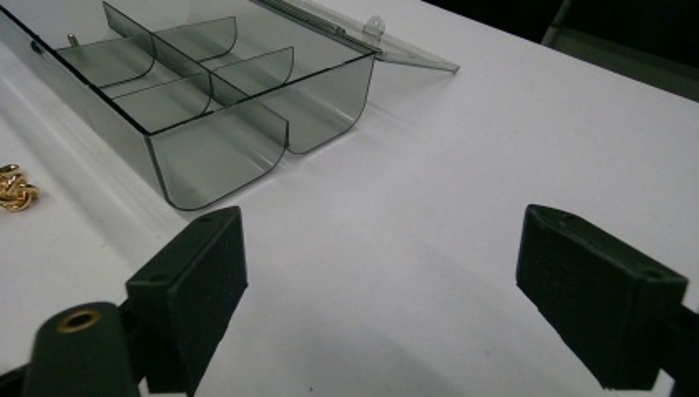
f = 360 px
Operator: From where the camera sits, does the spot at pixel (550, 80) lie nearer than the spot at pixel (110, 83)? (Y/N)
Robot: N
Operator: Please identify which of the spot at pixel (591, 186) and the spot at pixel (420, 107) is nearest the camera.
Robot: The spot at pixel (591, 186)
Operator: how far behind the spot at pixel (185, 304), depth-wise, is the spot at pixel (646, 25)?
Robot: 131.0 centimetres
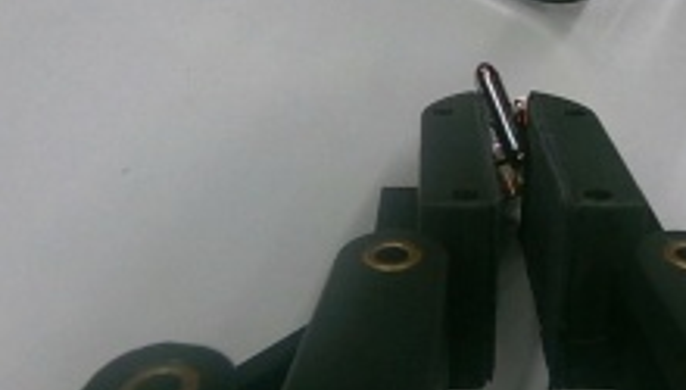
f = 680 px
Operator: From where the camera sits, does the spot at pixel (459, 198) lie nearer than the spot at pixel (76, 48)? (Y/N)
Robot: Y
Operator: Please identify which of the spot at pixel (350, 141) and the spot at pixel (313, 366) is nearest the camera.
Robot: The spot at pixel (313, 366)
Operator: how far behind the spot at pixel (550, 379), depth-wise, is the spot at pixel (204, 148)?
Robot: 3.5 centimetres
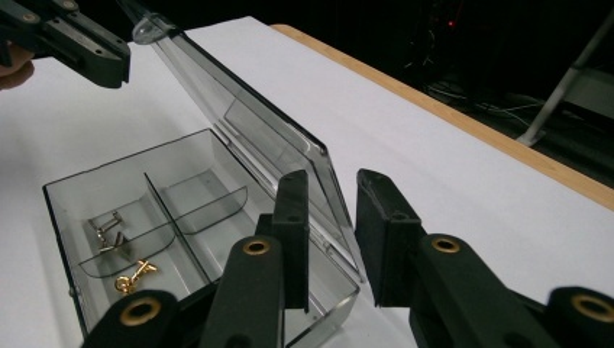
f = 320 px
Operator: From where the camera sits, does the spot at pixel (427, 284) lie nearer than the spot at pixel (132, 250)? (Y/N)
Robot: Y
Operator: Please identify which of the spot at pixel (294, 224) and the spot at pixel (47, 173) is nearest the camera.
Robot: The spot at pixel (294, 224)
